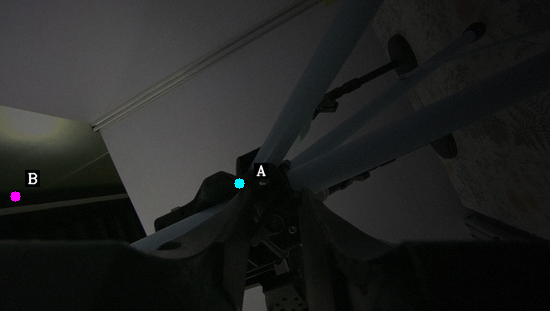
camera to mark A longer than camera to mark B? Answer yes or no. no
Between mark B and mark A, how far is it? 78.8 inches
